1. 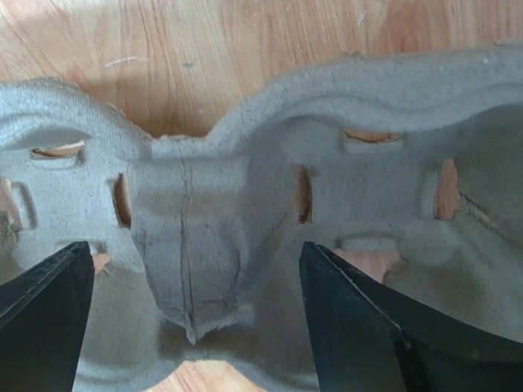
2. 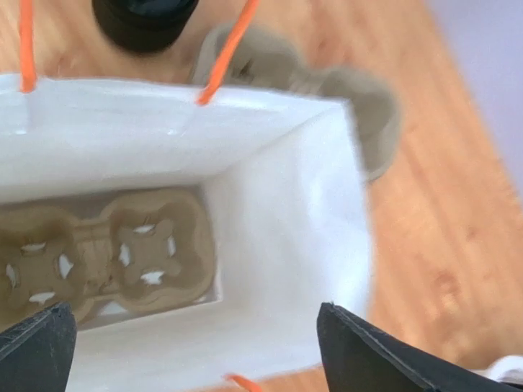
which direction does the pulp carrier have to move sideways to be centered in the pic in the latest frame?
right
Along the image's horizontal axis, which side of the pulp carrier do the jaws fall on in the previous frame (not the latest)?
left
